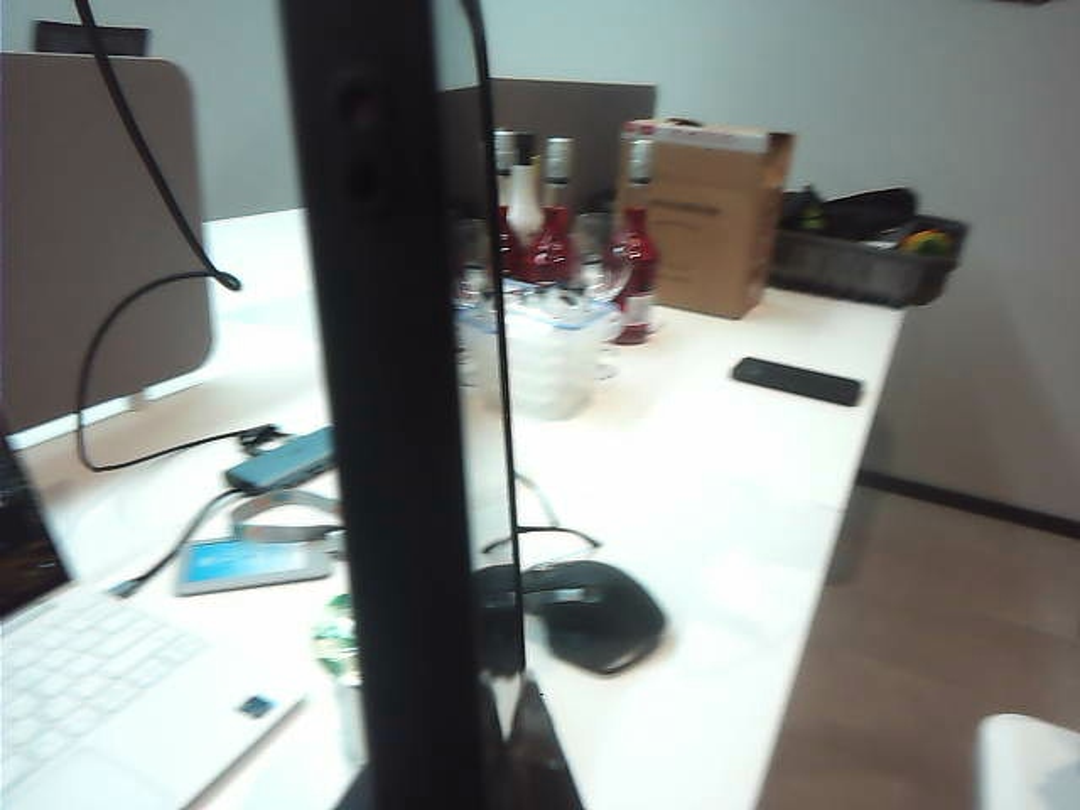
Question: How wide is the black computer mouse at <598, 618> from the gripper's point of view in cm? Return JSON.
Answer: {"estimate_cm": 7}

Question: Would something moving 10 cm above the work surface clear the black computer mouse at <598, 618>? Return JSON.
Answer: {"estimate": true}

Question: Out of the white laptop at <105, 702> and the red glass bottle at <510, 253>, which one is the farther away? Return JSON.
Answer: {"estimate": "red glass bottle"}

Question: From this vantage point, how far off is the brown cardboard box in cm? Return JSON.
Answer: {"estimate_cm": 124}

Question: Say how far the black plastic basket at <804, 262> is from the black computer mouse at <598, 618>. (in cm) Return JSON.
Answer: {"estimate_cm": 114}

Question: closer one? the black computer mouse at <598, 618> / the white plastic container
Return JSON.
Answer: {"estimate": "black computer mouse"}

